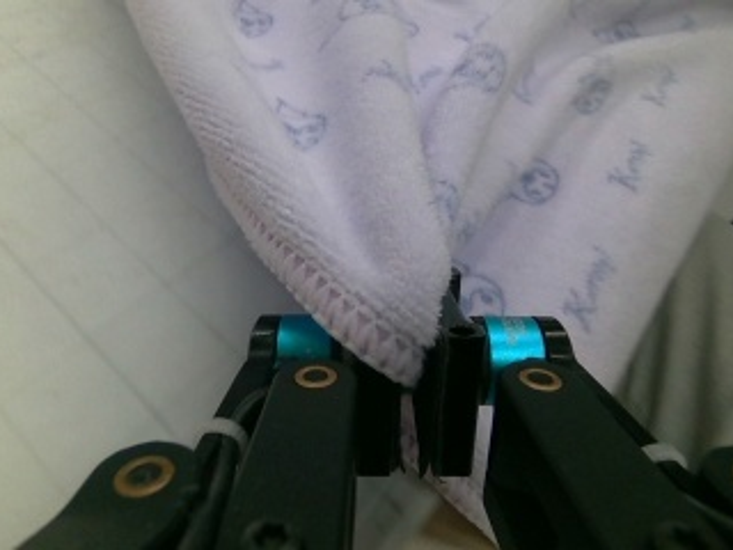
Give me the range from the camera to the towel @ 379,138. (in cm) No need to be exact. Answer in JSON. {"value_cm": 10}
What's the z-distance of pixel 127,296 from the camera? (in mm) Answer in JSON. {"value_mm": 114}
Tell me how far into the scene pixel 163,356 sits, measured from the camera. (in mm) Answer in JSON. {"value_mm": 107}
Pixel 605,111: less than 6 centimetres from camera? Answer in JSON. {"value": false}
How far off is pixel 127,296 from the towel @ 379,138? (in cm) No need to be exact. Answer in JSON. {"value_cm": 7}
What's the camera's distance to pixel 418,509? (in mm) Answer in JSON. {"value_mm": 89}
